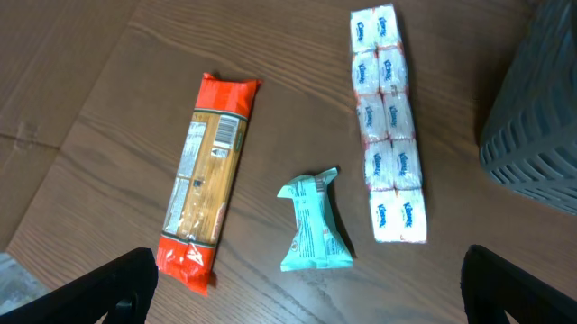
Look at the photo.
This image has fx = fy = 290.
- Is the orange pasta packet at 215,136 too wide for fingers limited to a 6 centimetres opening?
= Yes.
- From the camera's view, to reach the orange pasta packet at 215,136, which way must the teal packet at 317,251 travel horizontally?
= left
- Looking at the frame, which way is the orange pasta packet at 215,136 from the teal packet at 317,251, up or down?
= up
